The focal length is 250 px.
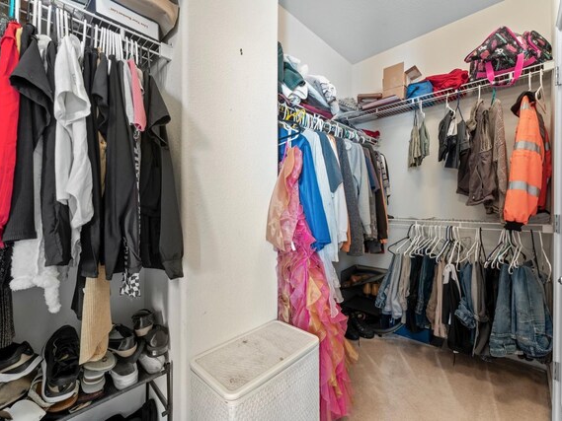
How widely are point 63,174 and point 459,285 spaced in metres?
2.34

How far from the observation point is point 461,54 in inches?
87.3

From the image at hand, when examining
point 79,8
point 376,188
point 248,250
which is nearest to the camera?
point 79,8

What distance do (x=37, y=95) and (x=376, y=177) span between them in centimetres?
199

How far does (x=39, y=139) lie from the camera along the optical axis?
0.71m

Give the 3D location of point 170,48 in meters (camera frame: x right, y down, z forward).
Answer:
(-0.47, -0.68, 1.06)

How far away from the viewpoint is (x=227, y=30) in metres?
1.17

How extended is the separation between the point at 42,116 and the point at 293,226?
1.02 metres

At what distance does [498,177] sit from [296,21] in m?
2.10

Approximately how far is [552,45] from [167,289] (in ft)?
9.46

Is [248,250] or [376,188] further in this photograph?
[376,188]

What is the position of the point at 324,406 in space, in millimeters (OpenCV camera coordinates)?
(236, 1066, 1356)

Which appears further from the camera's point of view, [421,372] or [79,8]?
[421,372]

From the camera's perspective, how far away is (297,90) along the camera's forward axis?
5.35 feet

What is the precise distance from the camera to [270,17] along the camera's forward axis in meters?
1.37

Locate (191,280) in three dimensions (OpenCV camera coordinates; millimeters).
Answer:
(-373, 291, 1045)

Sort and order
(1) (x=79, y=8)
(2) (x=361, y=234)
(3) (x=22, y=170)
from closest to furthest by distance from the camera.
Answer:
(3) (x=22, y=170) → (1) (x=79, y=8) → (2) (x=361, y=234)

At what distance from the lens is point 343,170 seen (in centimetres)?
173

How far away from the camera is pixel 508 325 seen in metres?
1.61

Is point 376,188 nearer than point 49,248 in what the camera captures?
No

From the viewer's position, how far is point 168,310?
1.11 metres

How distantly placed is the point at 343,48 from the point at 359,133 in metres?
1.03

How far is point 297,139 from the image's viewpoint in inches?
59.9
